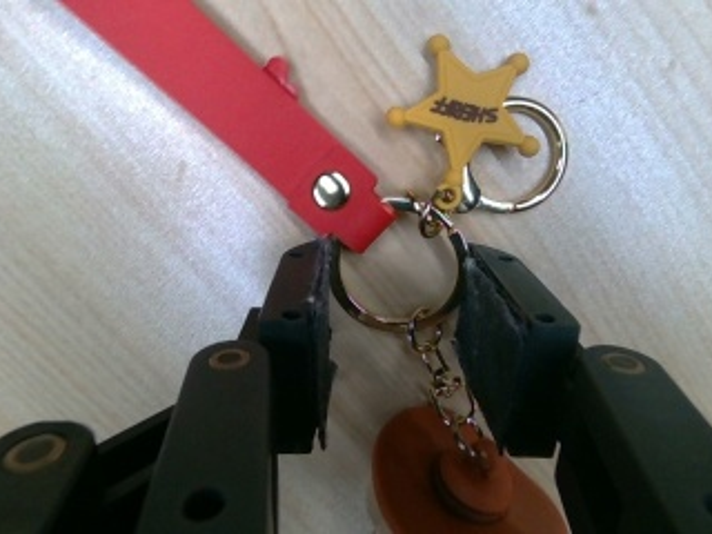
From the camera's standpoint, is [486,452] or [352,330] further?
[352,330]

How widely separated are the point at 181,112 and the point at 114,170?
0.063 ft

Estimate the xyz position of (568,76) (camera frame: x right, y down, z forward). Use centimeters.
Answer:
(4.3, -3.9, 9.7)

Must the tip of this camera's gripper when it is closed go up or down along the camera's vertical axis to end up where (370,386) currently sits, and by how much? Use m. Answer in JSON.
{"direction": "down", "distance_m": 0.022}

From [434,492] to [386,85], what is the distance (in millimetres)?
77

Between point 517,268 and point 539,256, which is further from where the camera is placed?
point 539,256

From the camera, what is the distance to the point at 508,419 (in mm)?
73

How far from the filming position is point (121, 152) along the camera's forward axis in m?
0.102

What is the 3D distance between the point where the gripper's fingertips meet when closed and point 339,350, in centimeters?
1.8

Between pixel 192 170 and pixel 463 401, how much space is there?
75 millimetres

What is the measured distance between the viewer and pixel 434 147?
0.332 feet

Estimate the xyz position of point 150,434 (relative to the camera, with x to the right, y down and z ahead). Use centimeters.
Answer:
(-2.9, 2.3, 6.7)

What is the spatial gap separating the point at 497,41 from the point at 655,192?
4.7 cm

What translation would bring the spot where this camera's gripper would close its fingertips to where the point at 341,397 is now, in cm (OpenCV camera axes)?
(-1.2, 2.5, 0.4)

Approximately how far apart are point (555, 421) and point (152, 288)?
0.086 metres

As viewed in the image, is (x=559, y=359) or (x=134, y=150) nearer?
(x=559, y=359)

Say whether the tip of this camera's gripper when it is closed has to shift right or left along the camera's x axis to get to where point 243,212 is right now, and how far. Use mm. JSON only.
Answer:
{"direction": "left", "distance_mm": 33}

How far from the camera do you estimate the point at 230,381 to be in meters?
0.064

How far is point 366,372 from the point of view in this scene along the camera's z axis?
0.376 ft

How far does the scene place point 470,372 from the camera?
0.287 feet

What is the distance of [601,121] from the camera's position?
0.326ft

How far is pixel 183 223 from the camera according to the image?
105 mm

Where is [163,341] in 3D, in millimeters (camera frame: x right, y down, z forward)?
(-45, 17, 112)

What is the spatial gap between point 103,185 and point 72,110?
0.64 inches

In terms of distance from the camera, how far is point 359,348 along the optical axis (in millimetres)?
113
